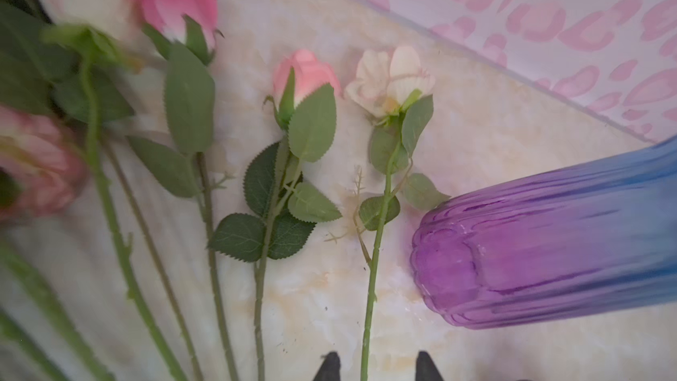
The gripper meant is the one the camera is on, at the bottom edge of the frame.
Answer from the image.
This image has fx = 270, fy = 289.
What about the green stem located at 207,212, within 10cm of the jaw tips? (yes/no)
No
